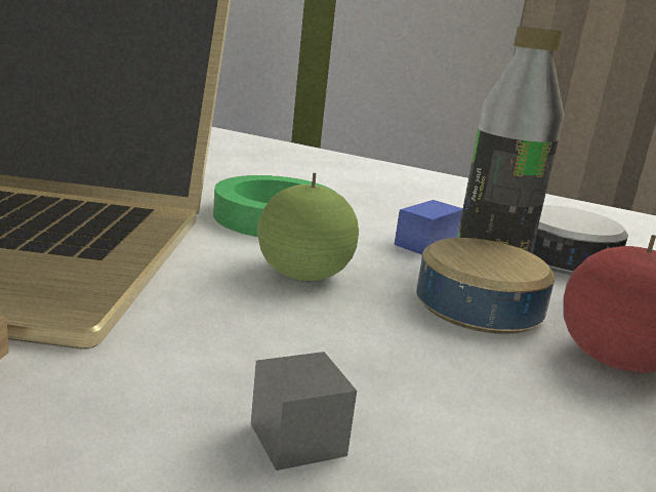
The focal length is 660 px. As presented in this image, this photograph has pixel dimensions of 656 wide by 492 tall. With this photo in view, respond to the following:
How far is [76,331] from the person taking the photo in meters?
0.331

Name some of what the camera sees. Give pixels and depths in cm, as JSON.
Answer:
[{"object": "block", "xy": [302, 409], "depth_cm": 26.0}, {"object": "can", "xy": [485, 285], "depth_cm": 39.5}]

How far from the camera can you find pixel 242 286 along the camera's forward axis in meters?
0.431

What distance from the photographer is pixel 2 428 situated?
0.270 meters

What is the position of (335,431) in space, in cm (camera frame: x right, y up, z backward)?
(0.3, -7.7, -27.2)

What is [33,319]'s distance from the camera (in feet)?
1.098

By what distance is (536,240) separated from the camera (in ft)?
1.726

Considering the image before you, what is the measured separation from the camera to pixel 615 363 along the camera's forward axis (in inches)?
14.36

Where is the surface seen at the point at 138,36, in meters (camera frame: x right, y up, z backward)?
(-0.160, 0.177, -0.550)

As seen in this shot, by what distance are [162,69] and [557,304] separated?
1.192 ft

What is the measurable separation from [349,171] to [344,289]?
34.2 cm

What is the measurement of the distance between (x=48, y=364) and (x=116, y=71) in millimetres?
309

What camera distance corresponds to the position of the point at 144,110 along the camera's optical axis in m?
0.542

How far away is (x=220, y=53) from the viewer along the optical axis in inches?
21.65
